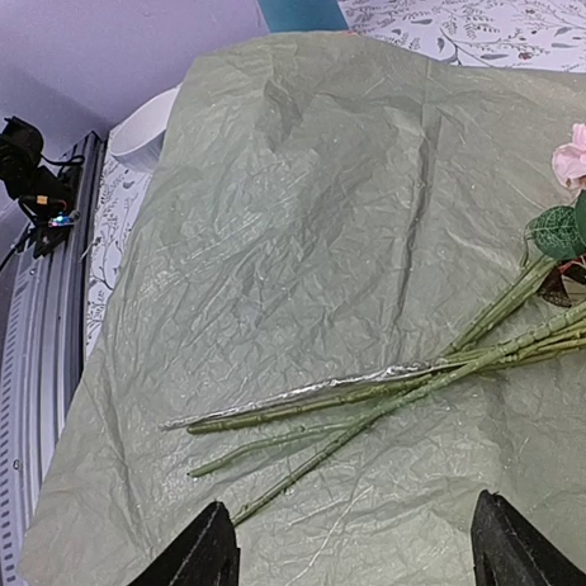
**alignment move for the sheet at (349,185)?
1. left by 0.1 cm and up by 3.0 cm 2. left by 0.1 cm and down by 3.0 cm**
1

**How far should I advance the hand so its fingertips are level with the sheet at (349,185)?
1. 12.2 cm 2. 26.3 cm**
2

